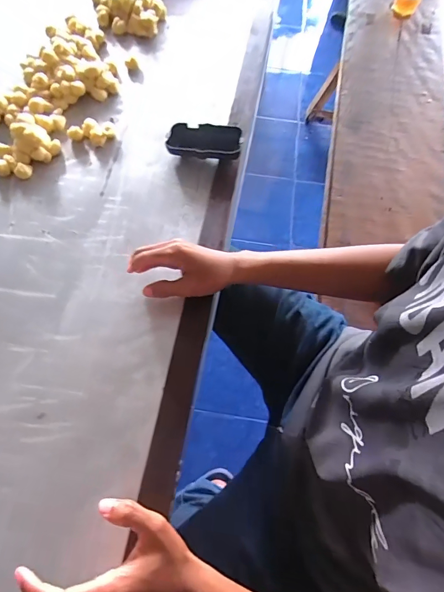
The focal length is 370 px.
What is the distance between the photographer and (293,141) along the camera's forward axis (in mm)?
1608

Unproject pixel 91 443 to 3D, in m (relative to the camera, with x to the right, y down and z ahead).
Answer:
(-0.145, 0.163, 0.401)

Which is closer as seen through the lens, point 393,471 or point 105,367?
point 393,471

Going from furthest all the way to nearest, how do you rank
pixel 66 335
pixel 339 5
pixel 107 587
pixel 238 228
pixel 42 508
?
pixel 339 5 → pixel 238 228 → pixel 66 335 → pixel 42 508 → pixel 107 587

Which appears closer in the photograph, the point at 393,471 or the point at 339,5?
the point at 393,471

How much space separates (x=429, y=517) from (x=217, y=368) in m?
0.949

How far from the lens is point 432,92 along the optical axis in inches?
37.37

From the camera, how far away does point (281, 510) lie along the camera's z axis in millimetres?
484

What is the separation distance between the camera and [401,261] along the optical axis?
0.432 m

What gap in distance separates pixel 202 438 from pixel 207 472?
9.1cm

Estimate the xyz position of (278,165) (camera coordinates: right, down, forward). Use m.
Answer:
(0.218, -0.512, 1.457)

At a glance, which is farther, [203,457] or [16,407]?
[203,457]

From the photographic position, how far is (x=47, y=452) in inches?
15.49

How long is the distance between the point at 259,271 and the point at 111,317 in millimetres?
191

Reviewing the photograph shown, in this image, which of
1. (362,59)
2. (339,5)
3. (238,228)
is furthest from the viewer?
(339,5)

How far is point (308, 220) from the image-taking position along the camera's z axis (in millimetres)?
1387

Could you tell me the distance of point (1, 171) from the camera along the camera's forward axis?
0.509m

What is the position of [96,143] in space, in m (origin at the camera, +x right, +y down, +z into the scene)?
(-0.189, -0.230, 0.539)

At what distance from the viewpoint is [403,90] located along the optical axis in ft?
3.118

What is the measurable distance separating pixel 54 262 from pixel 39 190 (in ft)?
0.395

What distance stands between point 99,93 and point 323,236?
0.546 meters

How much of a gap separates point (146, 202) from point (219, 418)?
2.550 ft

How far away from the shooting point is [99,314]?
1.491 ft
